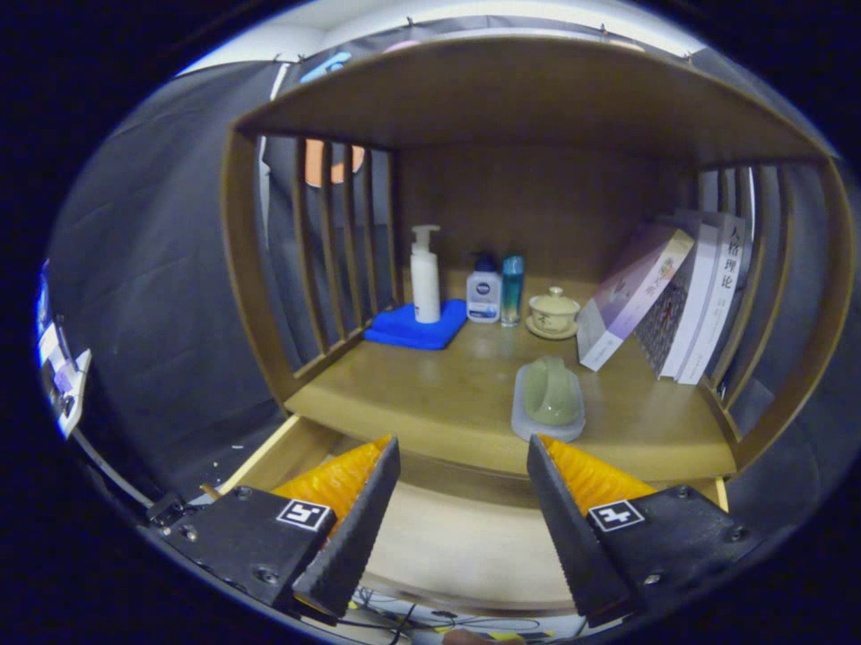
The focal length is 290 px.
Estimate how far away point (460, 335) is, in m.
0.48
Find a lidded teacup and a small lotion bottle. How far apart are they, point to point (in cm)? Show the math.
Lidded teacup: pixel (554, 313), depth ~ 42.3 cm
Small lotion bottle: pixel (483, 296), depth ~ 49.3 cm
Offset in the image plane ~ 10.8 cm
Depth offset = 49.3 - 42.3 = 7.0 cm
Straight-line distance = sqrt(offset in the image plane**2 + depth offset**2) = sqrt(10.8**2 + 7.0**2) = 12.9 cm
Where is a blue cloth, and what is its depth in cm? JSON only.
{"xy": [413, 326], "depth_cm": 45.1}
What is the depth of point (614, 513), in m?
0.06
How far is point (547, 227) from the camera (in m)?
0.44
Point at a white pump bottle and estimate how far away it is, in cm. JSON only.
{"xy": [425, 286], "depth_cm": 46.3}
